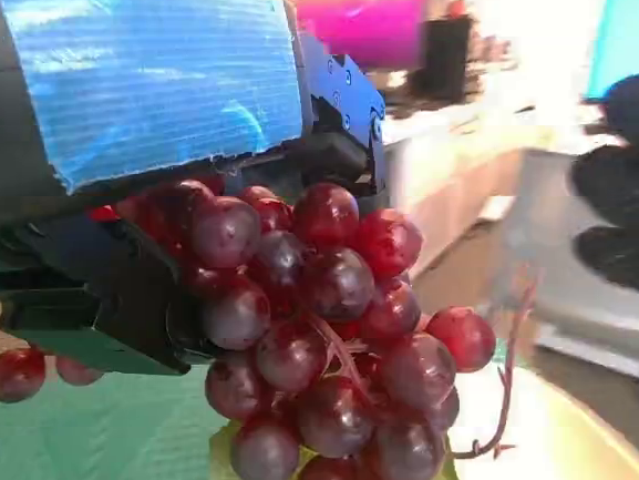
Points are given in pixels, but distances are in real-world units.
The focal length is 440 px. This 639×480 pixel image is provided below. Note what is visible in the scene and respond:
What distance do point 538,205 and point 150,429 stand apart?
2.745 ft

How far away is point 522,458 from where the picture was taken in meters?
0.299

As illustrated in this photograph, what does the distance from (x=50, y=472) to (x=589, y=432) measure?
0.386 metres

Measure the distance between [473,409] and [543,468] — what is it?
6.1 centimetres

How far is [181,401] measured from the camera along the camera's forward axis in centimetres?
36.6

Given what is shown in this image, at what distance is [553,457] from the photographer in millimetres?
299

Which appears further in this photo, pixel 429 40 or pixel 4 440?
pixel 429 40

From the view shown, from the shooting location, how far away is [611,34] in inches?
38.62

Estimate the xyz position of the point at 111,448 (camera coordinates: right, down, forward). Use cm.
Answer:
(-15.7, 15.7, 32.0)

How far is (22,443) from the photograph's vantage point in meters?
0.320

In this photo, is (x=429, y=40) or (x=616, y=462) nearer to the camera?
(x=616, y=462)

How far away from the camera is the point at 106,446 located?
0.322m

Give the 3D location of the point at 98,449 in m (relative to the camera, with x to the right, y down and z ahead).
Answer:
(-0.166, 0.157, 0.319)

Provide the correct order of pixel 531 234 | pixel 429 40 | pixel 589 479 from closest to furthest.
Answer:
pixel 589 479, pixel 531 234, pixel 429 40

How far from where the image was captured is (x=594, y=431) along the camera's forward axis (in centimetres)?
32.0

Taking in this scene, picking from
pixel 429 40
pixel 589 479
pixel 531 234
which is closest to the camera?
pixel 589 479

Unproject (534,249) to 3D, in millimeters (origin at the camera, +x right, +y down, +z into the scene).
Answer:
(473, 22, 970)

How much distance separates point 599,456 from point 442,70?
5.353ft

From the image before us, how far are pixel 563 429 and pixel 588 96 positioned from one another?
3.210ft

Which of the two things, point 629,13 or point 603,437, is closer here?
point 603,437

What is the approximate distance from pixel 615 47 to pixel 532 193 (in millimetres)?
420

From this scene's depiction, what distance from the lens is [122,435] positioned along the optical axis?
0.333m

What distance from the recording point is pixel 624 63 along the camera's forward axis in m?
0.983
